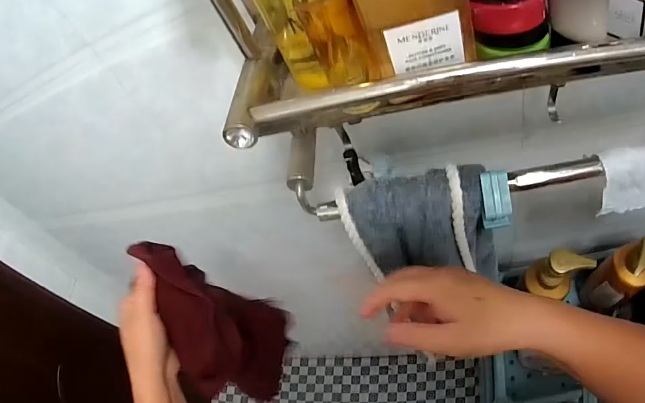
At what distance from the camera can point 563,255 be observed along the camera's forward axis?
41.8 cm

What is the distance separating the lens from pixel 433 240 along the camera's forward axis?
1.189 ft

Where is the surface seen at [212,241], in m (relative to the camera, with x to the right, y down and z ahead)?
(-0.210, 0.080, 0.764)

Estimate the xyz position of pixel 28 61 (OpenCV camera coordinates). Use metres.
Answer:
(-0.377, -0.173, 0.401)

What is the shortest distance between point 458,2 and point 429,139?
273 millimetres

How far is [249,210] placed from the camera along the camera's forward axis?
67.8 centimetres

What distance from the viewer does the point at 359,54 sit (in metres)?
0.260

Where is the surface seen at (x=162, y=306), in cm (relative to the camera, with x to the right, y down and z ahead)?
(-14.5, 9.9, 34.6)

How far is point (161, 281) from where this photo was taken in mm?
349

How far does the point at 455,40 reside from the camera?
0.776 ft

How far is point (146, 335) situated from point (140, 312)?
0.021 metres

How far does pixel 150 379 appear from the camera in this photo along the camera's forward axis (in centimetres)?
31.8

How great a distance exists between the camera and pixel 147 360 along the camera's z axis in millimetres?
318

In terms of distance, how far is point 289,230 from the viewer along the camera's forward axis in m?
0.738
